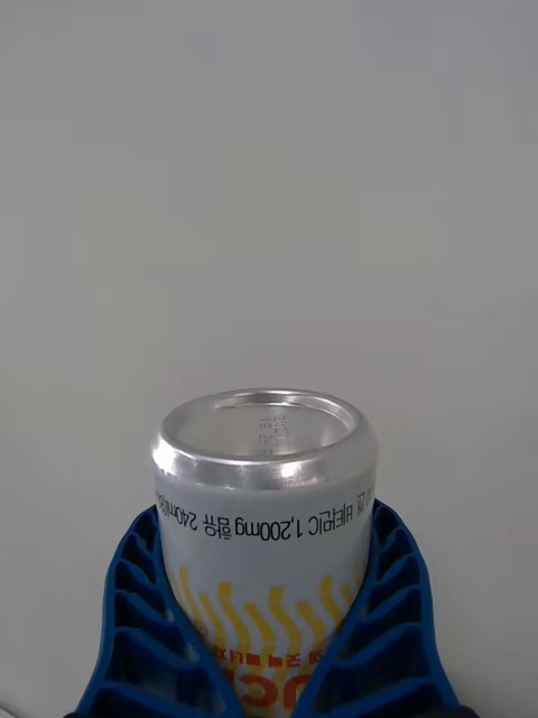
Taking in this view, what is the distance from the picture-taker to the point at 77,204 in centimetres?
32.2

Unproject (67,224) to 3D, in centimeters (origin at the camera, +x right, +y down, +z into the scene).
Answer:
(-14.8, -10.0, 32.3)

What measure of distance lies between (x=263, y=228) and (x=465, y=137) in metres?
0.118

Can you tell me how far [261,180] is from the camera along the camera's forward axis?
0.266 meters

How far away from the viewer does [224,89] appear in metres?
0.277

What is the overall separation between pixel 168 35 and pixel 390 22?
5.86 inches

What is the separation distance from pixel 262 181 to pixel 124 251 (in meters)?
0.110

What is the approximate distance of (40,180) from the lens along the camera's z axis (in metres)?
0.332

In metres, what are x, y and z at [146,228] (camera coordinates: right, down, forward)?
(-0.083, -0.090, 0.300)

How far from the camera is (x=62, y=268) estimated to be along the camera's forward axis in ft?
1.069

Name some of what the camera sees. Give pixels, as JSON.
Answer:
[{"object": "can", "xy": [266, 527]}]

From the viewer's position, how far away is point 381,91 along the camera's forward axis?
236 millimetres

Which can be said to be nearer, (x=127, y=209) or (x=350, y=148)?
(x=350, y=148)

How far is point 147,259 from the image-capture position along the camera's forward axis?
300mm

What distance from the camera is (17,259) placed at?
13.38 inches

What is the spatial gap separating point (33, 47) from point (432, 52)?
294 mm

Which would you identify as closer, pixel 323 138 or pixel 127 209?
pixel 323 138
